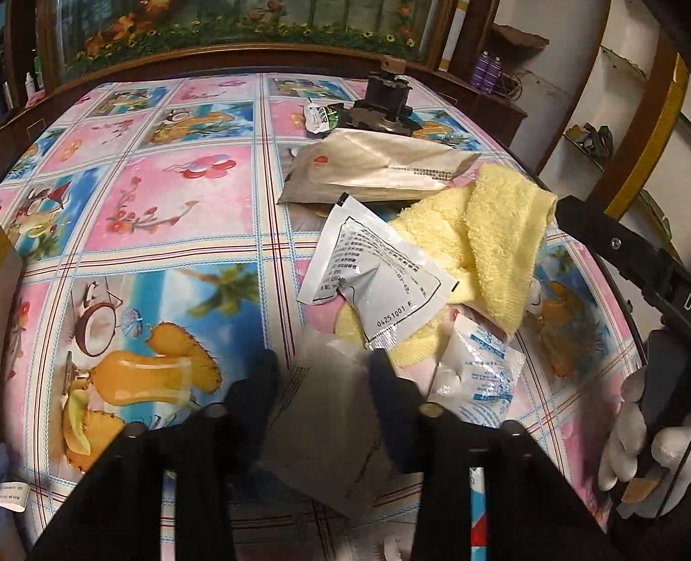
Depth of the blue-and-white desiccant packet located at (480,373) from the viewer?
122 millimeters
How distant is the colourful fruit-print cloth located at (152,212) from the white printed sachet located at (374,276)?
162 millimeters
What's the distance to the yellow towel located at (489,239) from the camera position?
144 millimeters
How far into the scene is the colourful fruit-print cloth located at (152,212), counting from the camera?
168 millimeters
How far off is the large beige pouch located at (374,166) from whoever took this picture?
166 millimeters
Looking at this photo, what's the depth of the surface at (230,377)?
118 millimeters
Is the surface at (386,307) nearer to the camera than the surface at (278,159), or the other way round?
the surface at (386,307)
